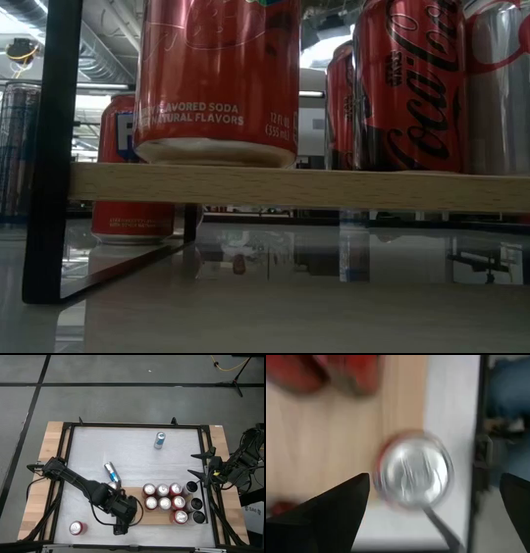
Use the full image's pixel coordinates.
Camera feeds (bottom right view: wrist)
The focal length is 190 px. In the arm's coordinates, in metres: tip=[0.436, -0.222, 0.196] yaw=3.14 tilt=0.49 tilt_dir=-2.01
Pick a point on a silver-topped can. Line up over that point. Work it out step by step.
Silver-topped can: pixel (414, 471)
Going straight down, the gripper lands at: (399, 472)
Gap right in the image ≈ 0.020 m
Gap up in the image ≈ 0.001 m
Image right, in the arm's axes = (cos(yaw), sin(yaw)) = (cos(3.14), sin(3.14)) = (-1.000, 0.002)
Image up, in the arm's axes = (-sin(yaw), cos(yaw)) = (-0.002, -1.000)
Move = gap right * image right + gap up * image up = 0.020 * (-1.000, 0.002) + 0.001 * (-0.002, -1.000) = (-0.020, -0.001) m
New position = tip + move = (0.436, -0.222) + (-0.020, -0.001) = (0.416, -0.223) m
Length of the move = sqrt((-0.020)^2 + (-0.001)^2) = 0.02002 m
Already lined up (within 0.02 m)? 0.02002 >= 0.02, so no
